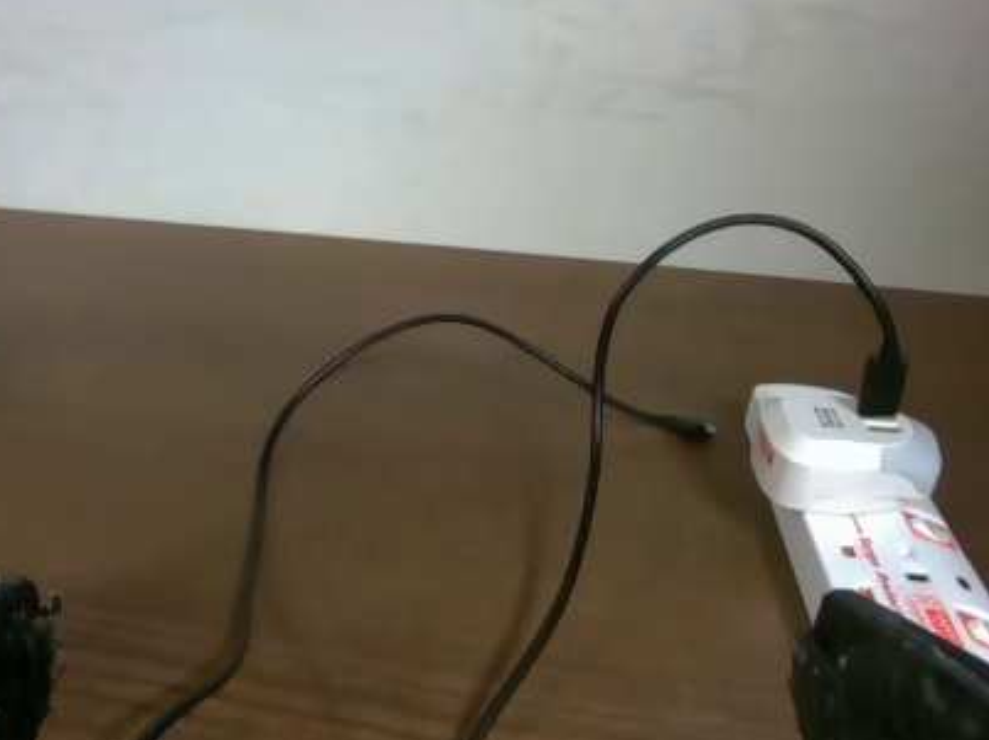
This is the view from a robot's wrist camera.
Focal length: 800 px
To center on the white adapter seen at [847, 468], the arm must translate right.
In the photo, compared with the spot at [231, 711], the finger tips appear higher.
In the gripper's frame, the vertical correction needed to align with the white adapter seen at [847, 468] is 0.117m down.
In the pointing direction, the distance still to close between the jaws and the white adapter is 0.206m.
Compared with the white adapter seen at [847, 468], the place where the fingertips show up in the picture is lower.
